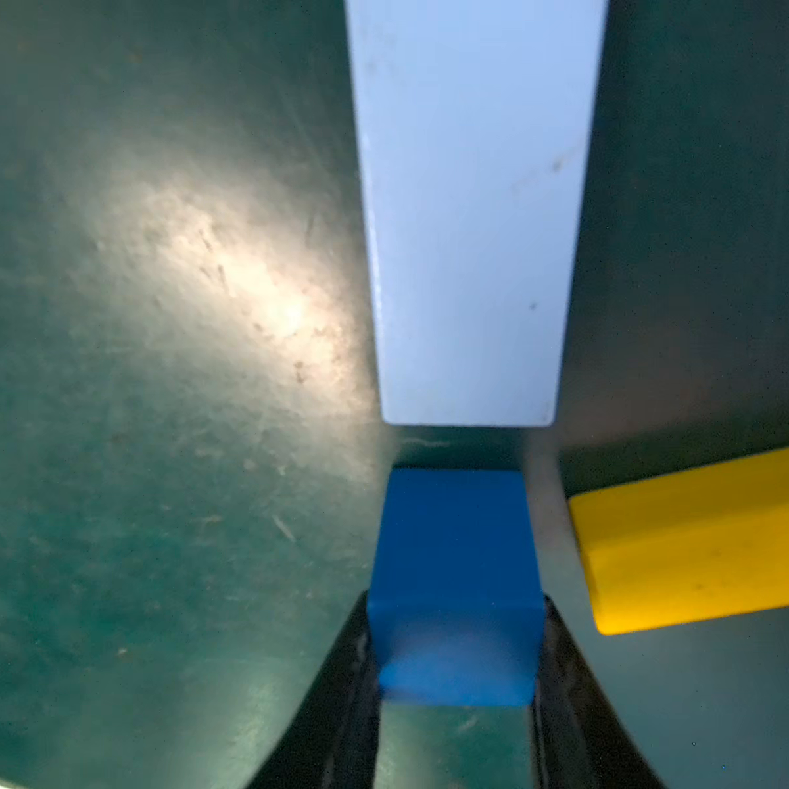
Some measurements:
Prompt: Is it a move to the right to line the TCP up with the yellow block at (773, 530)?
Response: yes

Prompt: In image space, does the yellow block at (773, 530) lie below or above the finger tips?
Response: above

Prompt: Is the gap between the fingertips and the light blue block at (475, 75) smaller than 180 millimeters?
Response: yes

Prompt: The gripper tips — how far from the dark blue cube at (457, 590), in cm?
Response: 2.8 centimeters

